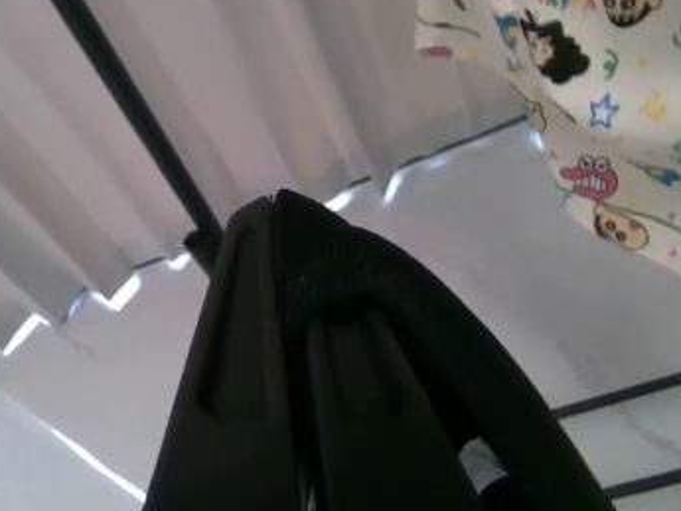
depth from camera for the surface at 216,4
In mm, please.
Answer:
1122 millimeters
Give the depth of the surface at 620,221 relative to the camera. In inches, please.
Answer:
25 inches
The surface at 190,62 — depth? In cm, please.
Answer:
119 centimeters
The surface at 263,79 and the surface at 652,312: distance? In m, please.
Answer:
0.82 meters
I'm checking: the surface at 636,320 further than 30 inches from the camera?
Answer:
Yes
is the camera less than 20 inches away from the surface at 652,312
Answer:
No
